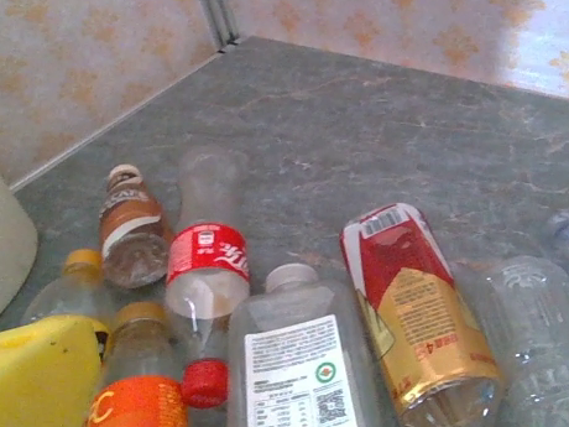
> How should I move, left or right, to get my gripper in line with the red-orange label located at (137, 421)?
Left.
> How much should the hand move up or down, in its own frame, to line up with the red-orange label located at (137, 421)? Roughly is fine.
18 cm down.
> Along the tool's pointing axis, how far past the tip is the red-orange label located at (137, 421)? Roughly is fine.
11 cm.
